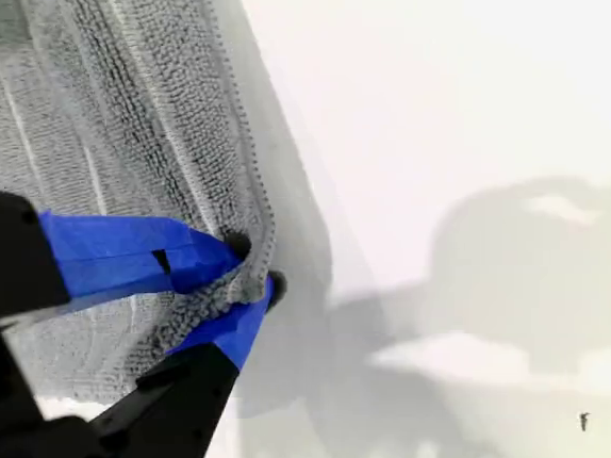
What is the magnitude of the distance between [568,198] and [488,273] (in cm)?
2.6

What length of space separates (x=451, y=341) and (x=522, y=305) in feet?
0.07

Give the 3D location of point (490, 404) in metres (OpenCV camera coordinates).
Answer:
(0.049, 0.047, 0.130)

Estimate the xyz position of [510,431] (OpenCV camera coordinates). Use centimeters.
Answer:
(5.4, 5.4, 12.9)

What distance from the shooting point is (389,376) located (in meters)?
0.14

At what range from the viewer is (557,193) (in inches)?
4.51

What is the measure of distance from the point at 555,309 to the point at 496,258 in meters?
0.02

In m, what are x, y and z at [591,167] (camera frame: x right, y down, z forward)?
(0.065, -0.014, 0.110)

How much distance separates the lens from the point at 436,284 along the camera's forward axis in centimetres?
12.9

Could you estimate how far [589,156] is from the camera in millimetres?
110

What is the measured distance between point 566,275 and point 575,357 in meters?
0.02

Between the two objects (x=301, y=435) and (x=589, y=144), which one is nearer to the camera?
(x=589, y=144)

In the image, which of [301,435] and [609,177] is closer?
[609,177]

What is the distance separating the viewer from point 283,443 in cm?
15.4

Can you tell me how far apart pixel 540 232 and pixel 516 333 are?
0.087 ft

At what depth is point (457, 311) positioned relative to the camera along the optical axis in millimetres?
128

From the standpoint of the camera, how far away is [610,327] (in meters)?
0.11

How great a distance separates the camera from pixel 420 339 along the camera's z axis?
0.436ft

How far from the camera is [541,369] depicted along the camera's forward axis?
123 mm

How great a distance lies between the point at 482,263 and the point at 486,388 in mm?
34
